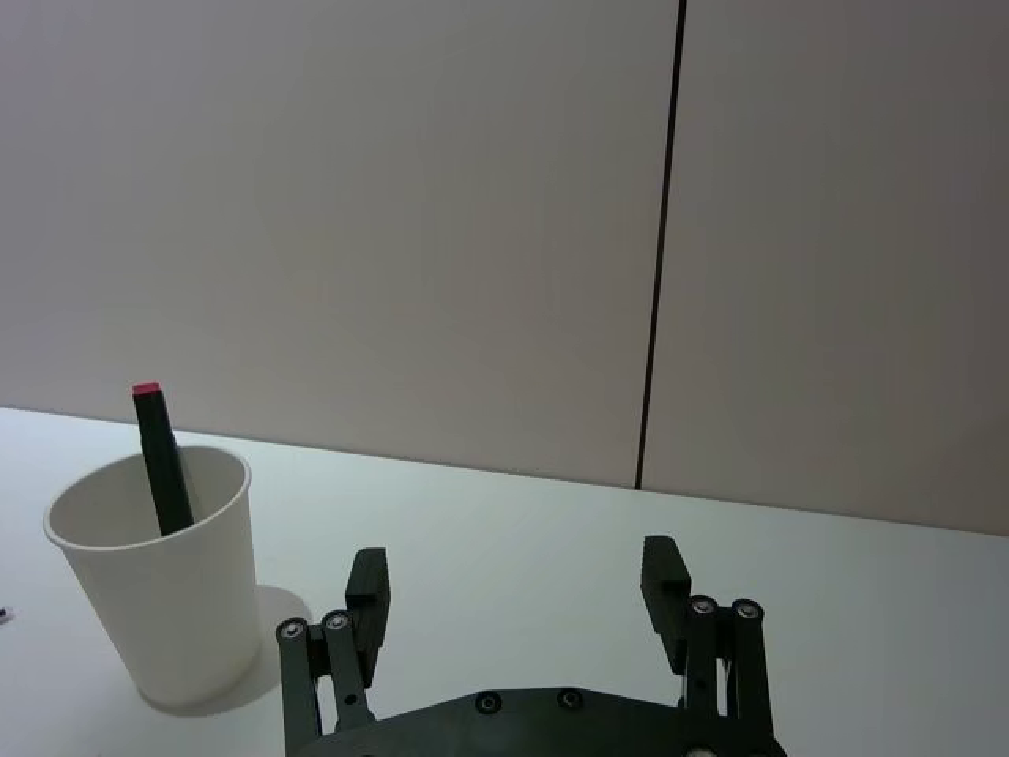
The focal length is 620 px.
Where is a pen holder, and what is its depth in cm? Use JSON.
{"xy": [174, 598], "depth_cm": 28.7}
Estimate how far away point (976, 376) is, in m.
0.42
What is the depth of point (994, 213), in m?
0.37
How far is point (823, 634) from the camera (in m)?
0.38
